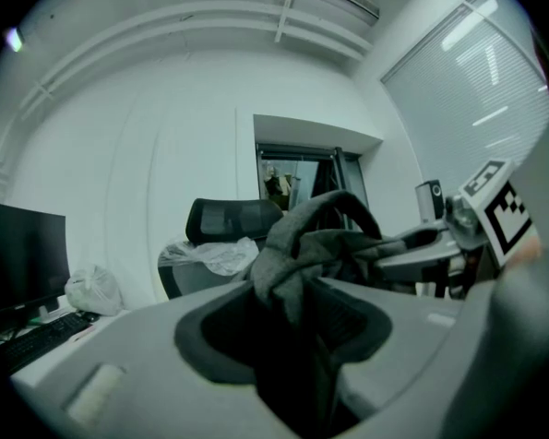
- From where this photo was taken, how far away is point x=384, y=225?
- Approximately 1.209 m.
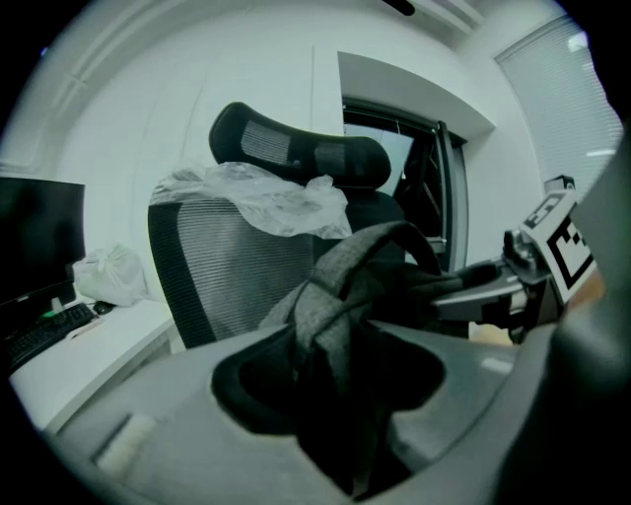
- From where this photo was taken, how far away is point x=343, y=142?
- Approximately 0.291 m.
